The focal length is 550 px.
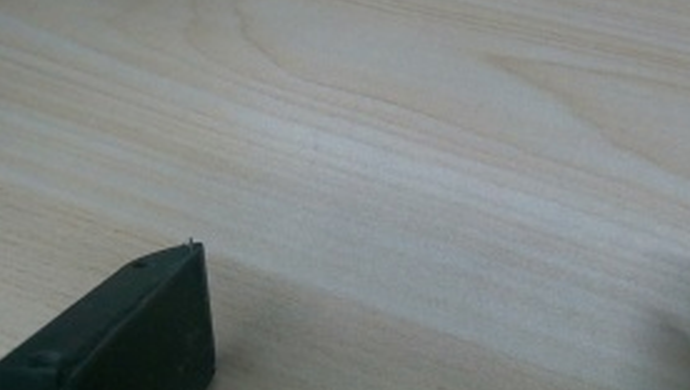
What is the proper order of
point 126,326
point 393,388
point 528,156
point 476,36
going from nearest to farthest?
point 126,326 < point 393,388 < point 528,156 < point 476,36

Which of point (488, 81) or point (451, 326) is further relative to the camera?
point (488, 81)

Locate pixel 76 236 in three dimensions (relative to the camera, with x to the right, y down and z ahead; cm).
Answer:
(-5.6, 0.9, 12.1)

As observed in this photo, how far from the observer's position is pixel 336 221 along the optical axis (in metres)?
0.115

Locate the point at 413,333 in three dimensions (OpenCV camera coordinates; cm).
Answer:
(1.3, 2.6, 10.0)

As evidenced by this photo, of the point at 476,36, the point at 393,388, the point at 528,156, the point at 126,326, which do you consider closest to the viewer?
the point at 126,326

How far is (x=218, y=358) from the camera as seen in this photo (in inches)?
4.04

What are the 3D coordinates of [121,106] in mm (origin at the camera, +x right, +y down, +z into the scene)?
(-53, -21, 139)

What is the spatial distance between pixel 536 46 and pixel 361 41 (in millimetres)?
44

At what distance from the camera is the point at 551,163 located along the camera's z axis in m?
0.116

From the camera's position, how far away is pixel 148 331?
0.068 meters

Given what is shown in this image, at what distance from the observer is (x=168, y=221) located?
120 mm

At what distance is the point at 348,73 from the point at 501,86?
37 mm

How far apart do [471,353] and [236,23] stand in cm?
10.5

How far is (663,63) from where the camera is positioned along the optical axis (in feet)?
0.418

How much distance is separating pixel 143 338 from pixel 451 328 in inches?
2.18

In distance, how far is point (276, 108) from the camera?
0.437 feet

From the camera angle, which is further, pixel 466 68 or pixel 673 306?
pixel 466 68

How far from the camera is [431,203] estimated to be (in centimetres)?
11.5

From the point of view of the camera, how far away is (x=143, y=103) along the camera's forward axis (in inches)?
5.46

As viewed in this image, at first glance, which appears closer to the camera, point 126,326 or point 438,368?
point 126,326

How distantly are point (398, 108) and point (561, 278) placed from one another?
5.4cm

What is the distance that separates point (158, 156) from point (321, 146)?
0.122 ft
